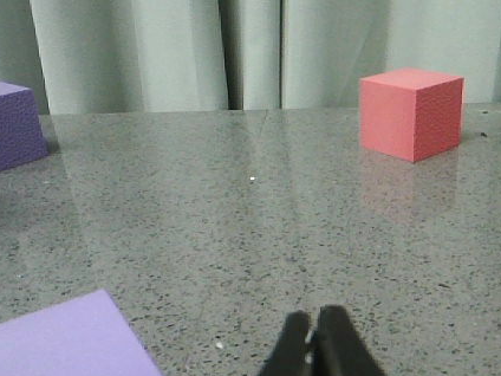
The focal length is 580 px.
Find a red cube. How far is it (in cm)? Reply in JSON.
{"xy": [410, 111], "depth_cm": 45.2}
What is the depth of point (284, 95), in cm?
63.2
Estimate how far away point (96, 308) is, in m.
0.186
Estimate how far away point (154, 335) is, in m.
0.272
